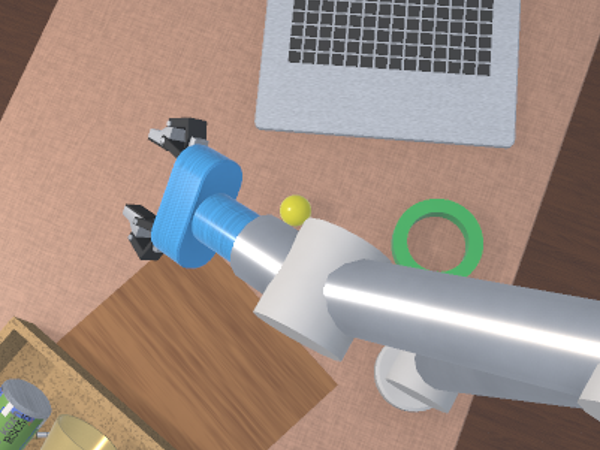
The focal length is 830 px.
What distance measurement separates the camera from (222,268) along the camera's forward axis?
105.4 centimetres

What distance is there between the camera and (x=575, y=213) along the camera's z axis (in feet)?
6.619

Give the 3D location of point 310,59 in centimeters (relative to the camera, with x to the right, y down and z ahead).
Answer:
(1.3, -21.9, 110.8)

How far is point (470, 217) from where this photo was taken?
1044 millimetres

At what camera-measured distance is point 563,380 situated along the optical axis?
44.9 centimetres

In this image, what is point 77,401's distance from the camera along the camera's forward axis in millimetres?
1012

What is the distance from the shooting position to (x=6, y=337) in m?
0.960

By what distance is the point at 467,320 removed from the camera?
0.482 meters

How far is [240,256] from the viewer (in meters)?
0.603

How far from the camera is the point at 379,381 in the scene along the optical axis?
98.8cm
